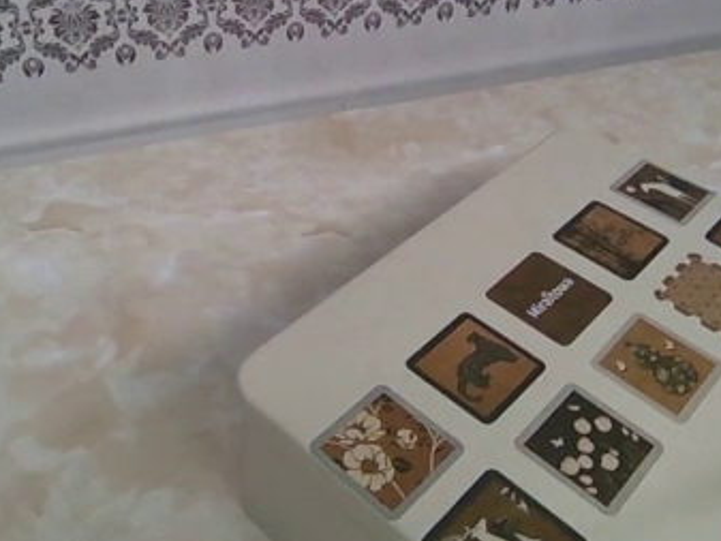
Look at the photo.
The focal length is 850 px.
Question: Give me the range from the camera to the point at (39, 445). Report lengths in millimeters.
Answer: Looks like 378 millimeters.

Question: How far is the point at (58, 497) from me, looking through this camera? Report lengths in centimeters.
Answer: Close to 36.2 centimeters.

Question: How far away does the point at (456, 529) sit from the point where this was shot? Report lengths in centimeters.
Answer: Estimated at 27.3 centimeters.

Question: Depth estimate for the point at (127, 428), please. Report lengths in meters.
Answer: It's 0.388 meters away.

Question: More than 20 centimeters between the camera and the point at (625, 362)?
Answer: yes

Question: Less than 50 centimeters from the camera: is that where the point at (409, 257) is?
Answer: yes

